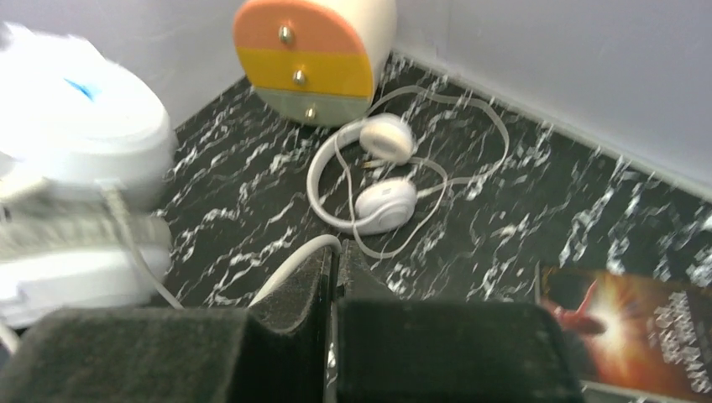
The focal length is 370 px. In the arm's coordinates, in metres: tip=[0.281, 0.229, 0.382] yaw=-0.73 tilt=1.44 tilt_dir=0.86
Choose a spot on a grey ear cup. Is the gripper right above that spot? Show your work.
Grey ear cup: pixel (30, 237)
Going straight down, the gripper lands at: (406, 372)
Offset right in the image ≈ -0.146 m
Offset up in the image ≈ 0.015 m
Image right, in the arm's axes = (cos(yaw), sin(yaw)) = (cos(-0.73), sin(-0.73)) = (0.745, -0.667)
Image up, in the arm's axes = (-sin(yaw), cos(yaw)) = (0.667, 0.745)
Move = offset right × image right + offset up × image up = -0.146 × (0.745, -0.667) + 0.015 × (0.667, 0.745) = (-0.099, 0.109) m
New position = tip + move = (0.281, 0.229) + (-0.099, 0.109) = (0.182, 0.338) m
Length of the move = √((-0.099)² + 0.109²) = 0.147 m
Lined up (within 0.02 m)? 0.147 ≥ 0.02, so no
